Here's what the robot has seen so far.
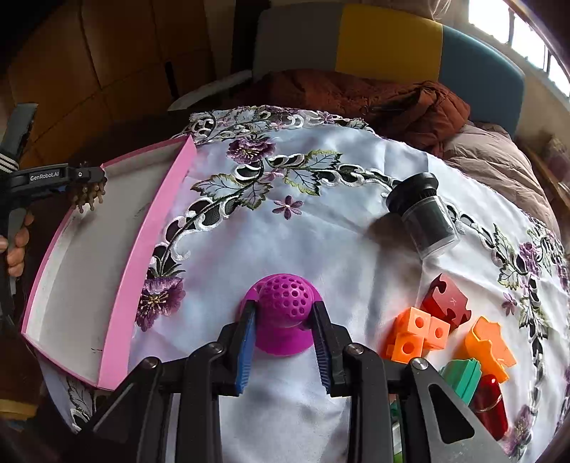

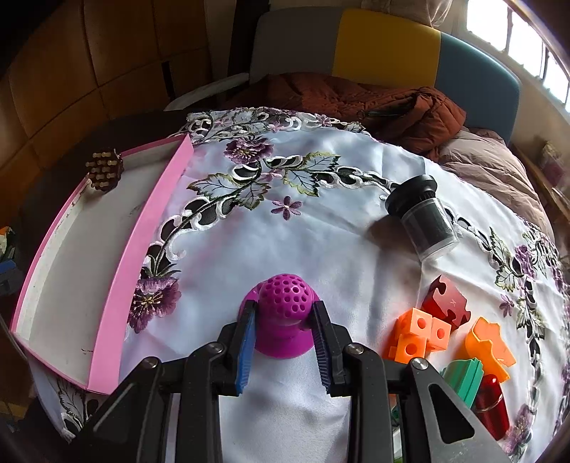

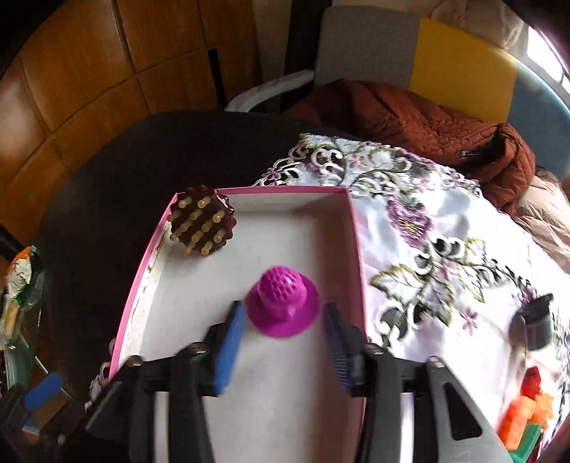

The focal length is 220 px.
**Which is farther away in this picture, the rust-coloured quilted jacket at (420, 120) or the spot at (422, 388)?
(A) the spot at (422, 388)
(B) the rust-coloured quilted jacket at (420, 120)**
(B) the rust-coloured quilted jacket at (420, 120)

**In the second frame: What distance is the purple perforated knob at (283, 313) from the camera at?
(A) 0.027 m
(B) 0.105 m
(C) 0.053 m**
(B) 0.105 m

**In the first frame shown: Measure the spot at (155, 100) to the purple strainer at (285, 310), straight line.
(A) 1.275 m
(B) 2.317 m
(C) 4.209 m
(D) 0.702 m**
(A) 1.275 m

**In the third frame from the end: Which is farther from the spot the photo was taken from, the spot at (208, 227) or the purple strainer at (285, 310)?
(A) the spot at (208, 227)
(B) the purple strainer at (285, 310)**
(A) the spot at (208, 227)

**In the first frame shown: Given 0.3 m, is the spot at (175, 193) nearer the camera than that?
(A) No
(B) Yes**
(B) Yes

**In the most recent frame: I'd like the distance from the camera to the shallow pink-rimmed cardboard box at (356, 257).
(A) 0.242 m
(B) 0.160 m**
(B) 0.160 m

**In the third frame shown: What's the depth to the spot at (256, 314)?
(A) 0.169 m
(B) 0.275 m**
(A) 0.169 m

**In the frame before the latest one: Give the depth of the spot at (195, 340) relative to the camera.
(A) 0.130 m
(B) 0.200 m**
(A) 0.130 m

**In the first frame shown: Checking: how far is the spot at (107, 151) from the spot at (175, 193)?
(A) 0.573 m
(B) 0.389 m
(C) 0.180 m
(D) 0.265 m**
(B) 0.389 m

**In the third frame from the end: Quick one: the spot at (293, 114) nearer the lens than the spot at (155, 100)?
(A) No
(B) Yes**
(B) Yes

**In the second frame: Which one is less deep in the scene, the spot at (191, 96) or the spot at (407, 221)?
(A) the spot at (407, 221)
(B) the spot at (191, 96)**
(A) the spot at (407, 221)

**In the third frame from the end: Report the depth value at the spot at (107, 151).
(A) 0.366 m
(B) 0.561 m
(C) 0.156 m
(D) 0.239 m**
(A) 0.366 m

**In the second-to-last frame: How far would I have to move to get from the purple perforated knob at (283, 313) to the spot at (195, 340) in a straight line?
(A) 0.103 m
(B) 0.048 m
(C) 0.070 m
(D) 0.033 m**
(C) 0.070 m

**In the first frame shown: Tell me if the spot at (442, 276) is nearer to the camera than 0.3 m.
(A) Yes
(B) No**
(A) Yes

